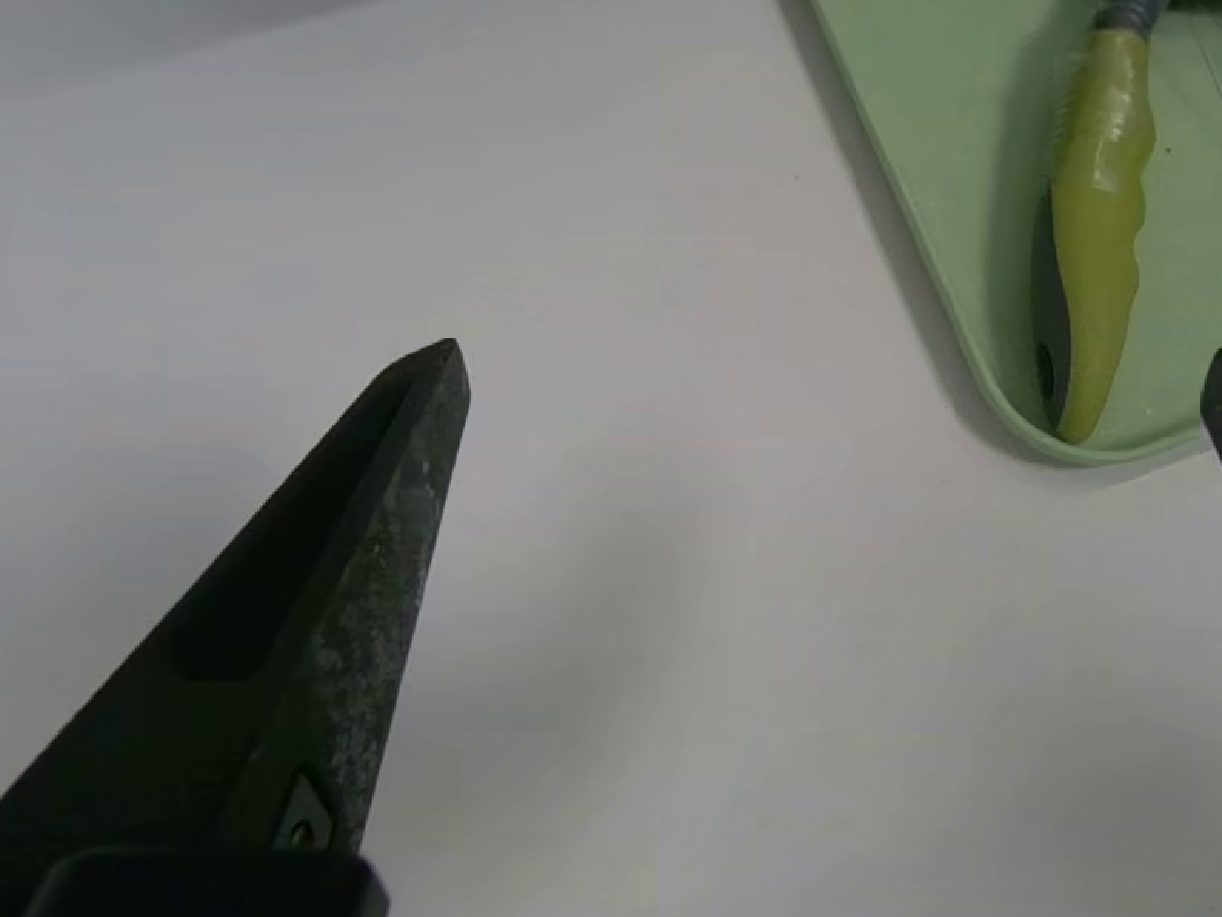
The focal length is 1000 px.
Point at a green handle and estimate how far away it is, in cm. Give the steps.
Location: (1096, 205)
Edges: (1067, 440), (1112, 30)
Size in pixels = √((1112 - 1067)² + (440 - 30)²) = 412 px
Real size ≈ 11.7 cm
Distance from the camera = focal length · real size / size in pixels = 1000 · 11.7 / 412 = 28.4 cm
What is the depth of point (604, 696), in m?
0.258
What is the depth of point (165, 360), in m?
0.285
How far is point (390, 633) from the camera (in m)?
0.095
